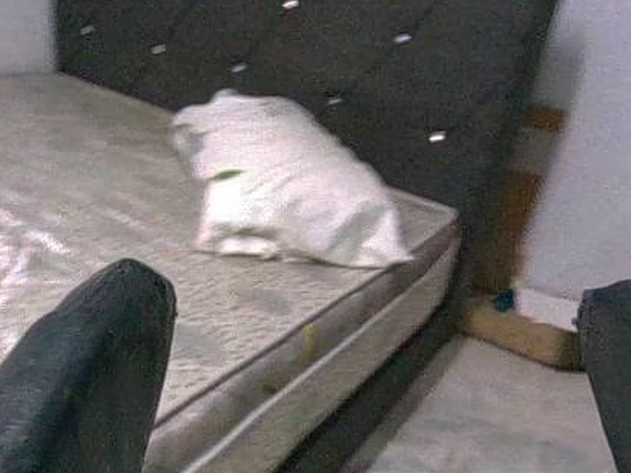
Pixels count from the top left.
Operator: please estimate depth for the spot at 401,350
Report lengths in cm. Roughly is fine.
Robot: Its depth is about 115 cm.
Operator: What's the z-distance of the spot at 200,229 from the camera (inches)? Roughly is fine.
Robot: Roughly 37 in from the viewpoint.
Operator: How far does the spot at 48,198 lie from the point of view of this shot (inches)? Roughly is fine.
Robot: The depth is 40 in.
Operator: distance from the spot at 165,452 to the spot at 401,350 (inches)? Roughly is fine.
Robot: 25 in or so.
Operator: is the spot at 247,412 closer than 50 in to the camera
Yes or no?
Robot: yes
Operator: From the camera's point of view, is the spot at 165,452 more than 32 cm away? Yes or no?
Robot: yes
